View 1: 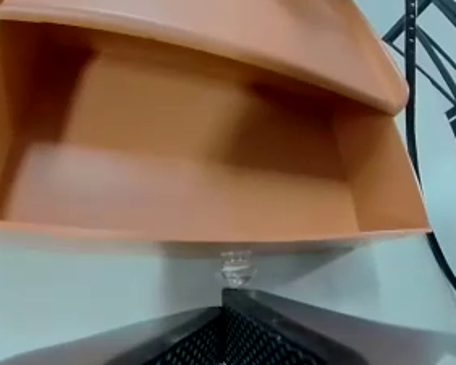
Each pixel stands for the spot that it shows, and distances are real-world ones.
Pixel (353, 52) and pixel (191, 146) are 12.7 cm apart.
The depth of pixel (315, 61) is 11.9 cm.
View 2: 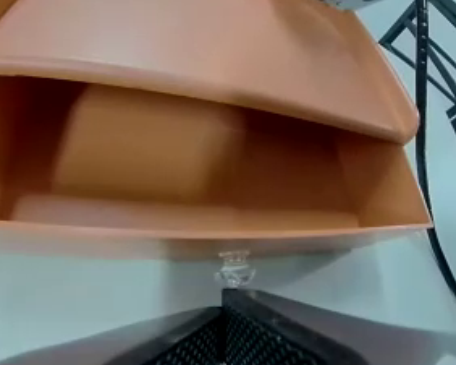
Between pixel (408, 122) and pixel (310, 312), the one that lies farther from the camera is pixel (408, 122).
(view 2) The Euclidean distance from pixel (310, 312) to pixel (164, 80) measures 10.0 cm.
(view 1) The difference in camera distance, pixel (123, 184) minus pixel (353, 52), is -2.4 cm.
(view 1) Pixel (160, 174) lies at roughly 13.2 cm from the camera.
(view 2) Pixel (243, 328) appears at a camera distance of 8.6 cm.
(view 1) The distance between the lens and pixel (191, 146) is 14.5 cm.
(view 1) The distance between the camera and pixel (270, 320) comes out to 7.8 cm.
